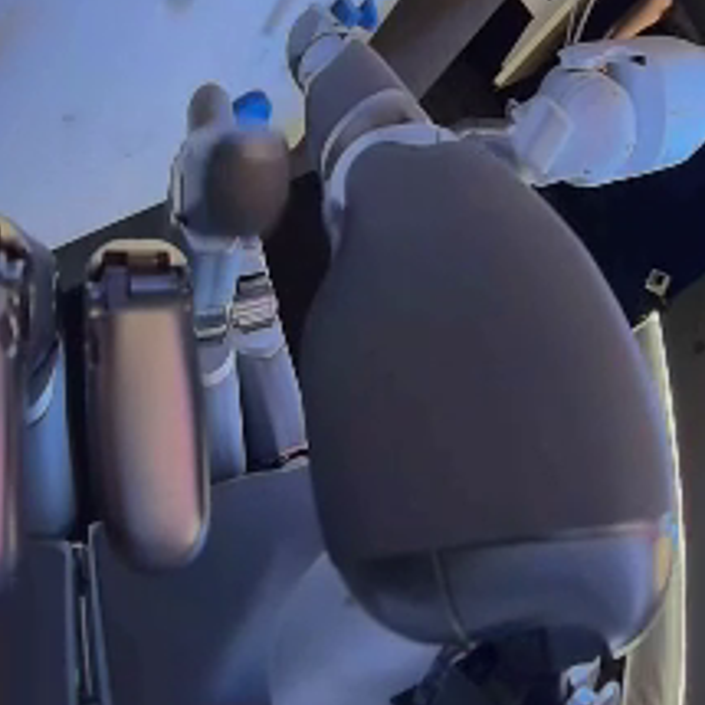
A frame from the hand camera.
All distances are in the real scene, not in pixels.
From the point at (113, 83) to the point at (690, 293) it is 302.9 centimeters.
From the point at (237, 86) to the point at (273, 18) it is 5.7 centimeters.
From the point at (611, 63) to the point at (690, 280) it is 271.9 centimeters.
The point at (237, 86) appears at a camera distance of 28.3 centimeters.
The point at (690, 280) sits 231.4 centimeters from the camera.
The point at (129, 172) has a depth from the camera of 27.4 centimeters.
